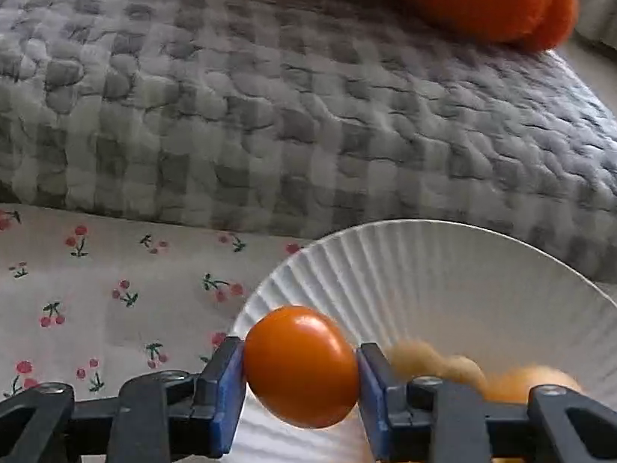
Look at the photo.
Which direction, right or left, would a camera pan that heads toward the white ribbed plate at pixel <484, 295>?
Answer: Right
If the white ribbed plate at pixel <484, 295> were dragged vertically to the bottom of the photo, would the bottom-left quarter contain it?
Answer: No
